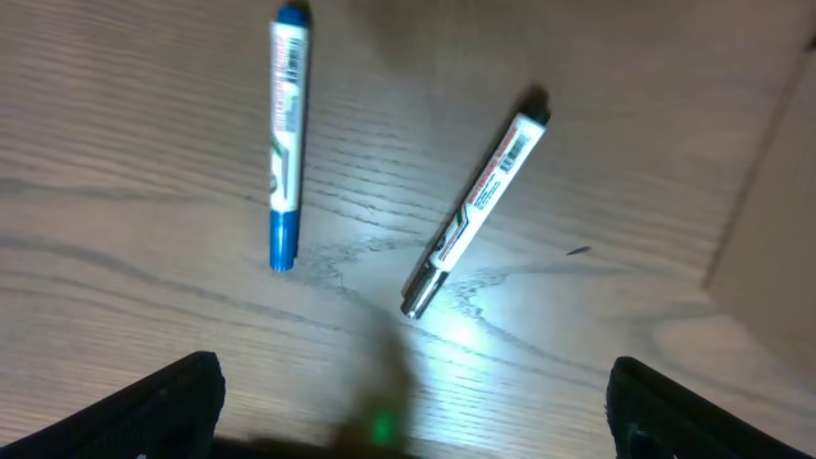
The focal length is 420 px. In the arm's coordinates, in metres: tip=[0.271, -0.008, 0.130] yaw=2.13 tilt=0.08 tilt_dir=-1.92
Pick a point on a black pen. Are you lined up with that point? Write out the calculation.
Black pen: at (474, 203)
Going straight down, the gripper lands at: (423, 189)
Gap right in the picture ≈ 0.027 m
Gap up in the picture ≈ -0.002 m
Picture right, in the arm's axes = (cos(yaw), sin(yaw)) = (cos(2.13), sin(2.13)) = (-0.531, 0.848)
Picture up, in the arm's axes = (-sin(yaw), cos(yaw)) = (-0.848, -0.531)
Move = gap right × picture right + gap up × picture up = 0.027 × (-0.531, 0.848) + (-0.002) × (-0.848, -0.531) = (-0.013, 0.024) m
Target = tip + move = (0.271, -0.008) + (-0.013, 0.024) = (0.258, 0.016) m
Length of the move = √((-0.013)² + 0.024²) = 0.027 m
Lined up (within 0.02 m)? 0.027 ≥ 0.02, so no
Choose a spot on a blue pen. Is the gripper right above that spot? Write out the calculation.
Blue pen: at (287, 140)
Going straight down, the gripper lands at: (423, 189)
Gap right in the picture ≈ -0.070 m
Gap up in the picture ≈ 0.028 m
Picture right, in the arm's axes = (cos(yaw), sin(yaw)) = (cos(2.13), sin(2.13)) = (-0.531, 0.848)
Picture up, in the arm's axes = (-sin(yaw), cos(yaw)) = (-0.848, -0.531)
Move = gap right × picture right + gap up × picture up = -0.070 × (-0.531, 0.848) + 0.028 × (-0.848, -0.531) = (0.013, -0.074) m
Target = tip + move = (0.271, -0.008) + (0.013, -0.074) = (0.284, -0.082) m
Length of the move = √(0.013² + (-0.074)²) = 0.075 m
Lined up (within 0.02 m)? 0.075 ≥ 0.02, so no
